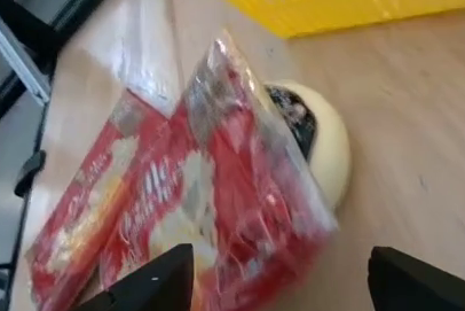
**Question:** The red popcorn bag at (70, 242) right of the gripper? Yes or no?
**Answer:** no

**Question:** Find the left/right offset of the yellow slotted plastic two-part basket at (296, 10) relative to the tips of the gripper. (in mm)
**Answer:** Just about 15mm to the right.

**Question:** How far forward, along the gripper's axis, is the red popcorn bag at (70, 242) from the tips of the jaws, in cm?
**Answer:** 13.4cm or so.

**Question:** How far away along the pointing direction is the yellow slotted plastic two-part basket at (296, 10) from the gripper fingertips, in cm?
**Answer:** The yellow slotted plastic two-part basket at (296, 10) is 10.3cm ahead.

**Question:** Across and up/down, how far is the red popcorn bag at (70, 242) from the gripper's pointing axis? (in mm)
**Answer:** To line the gripper up with the red popcorn bag at (70, 242) in its own frame, it should move 132mm to the left and 67mm down.

